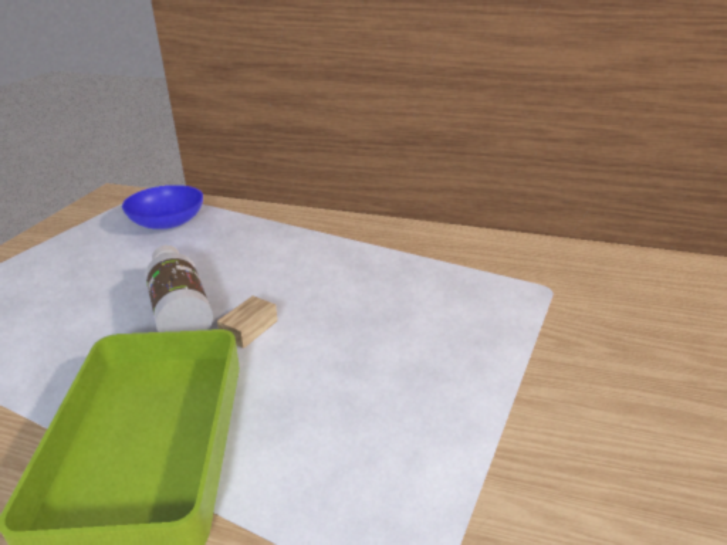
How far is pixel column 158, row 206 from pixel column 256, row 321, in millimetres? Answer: 339 mm
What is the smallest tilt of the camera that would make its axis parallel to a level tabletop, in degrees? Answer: 32 deg
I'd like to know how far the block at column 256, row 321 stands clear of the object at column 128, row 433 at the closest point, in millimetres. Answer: 17 mm
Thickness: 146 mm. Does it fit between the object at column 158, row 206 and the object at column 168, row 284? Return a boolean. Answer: false
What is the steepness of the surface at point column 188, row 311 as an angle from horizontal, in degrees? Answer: 90 deg
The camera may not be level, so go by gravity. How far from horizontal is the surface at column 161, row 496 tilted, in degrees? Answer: 0 deg
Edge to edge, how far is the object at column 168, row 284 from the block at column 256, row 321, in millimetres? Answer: 7 mm
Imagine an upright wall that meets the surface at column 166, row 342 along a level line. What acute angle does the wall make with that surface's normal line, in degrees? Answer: 90 deg
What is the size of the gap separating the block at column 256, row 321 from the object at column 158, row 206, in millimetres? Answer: 211 mm
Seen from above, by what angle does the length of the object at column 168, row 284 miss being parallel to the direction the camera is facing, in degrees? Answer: 24 deg
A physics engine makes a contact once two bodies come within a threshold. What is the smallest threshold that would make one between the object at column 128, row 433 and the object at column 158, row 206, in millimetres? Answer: 243 mm
